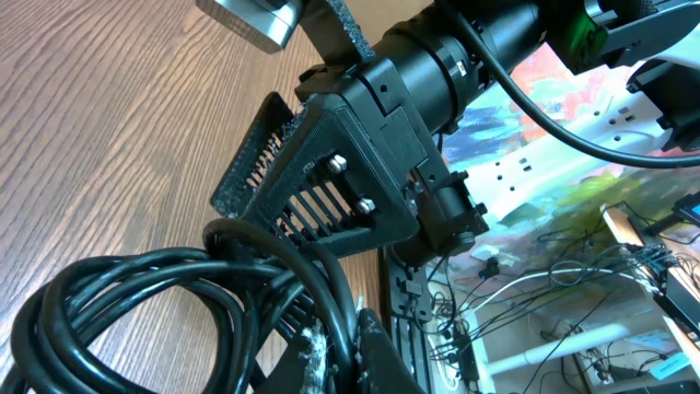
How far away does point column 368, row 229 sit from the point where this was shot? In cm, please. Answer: 14.9 centimetres
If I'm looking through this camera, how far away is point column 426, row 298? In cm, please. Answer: 49.9 centimetres
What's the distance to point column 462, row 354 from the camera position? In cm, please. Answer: 169.4 centimetres
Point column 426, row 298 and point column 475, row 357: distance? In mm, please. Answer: 1454 millimetres
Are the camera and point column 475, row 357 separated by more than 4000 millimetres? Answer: nope
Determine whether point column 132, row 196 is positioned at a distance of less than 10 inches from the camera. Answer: nope
